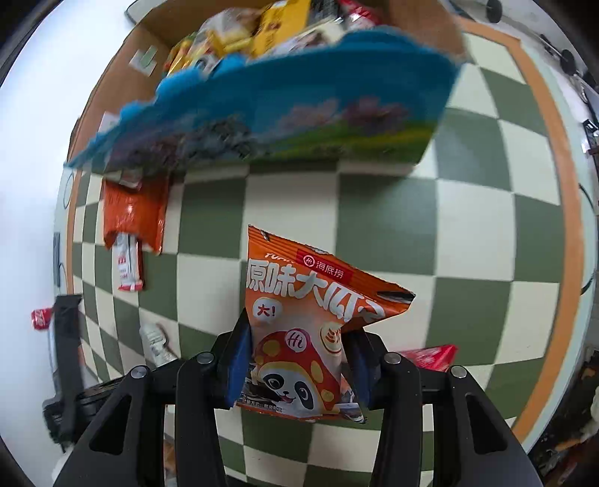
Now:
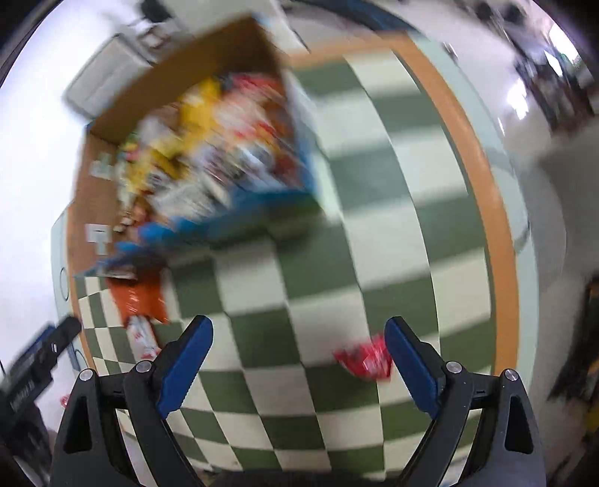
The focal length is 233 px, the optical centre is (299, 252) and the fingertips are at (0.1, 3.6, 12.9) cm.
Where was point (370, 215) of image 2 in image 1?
[467, 193]
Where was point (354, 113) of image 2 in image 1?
[465, 85]
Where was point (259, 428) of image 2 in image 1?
[237, 419]
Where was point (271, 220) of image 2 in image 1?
[352, 150]
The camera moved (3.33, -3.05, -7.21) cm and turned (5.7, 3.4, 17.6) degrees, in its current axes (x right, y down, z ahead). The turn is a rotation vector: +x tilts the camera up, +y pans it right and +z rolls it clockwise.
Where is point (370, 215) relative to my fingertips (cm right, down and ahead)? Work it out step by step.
Same point in image 1: (467, 193)
Lens distortion: too large to triangulate
Depth ≈ 22.3 cm
Right of the camera ≈ 7.0 cm
Down from the camera ≈ -3.6 cm
Offset = (right, down, depth) - fingertips = (7.0, -3.6, 22.3) - (0.1, 3.6, 12.9) = (6.9, -7.2, 9.4) cm
Between the fingers? no
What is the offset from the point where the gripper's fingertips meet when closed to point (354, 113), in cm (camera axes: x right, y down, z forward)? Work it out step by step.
Same point in image 1: (465, 85)
Lens distortion: too large to triangulate
Depth ≈ 22.7 cm
Right of the camera ≈ 6.3 cm
Down from the camera ≈ -15.9 cm
Offset = (right, down, depth) - fingertips = (6.3, -15.9, 22.7) - (0.1, 3.6, 12.9) = (6.2, -19.5, 9.8) cm
Between the fingers? no
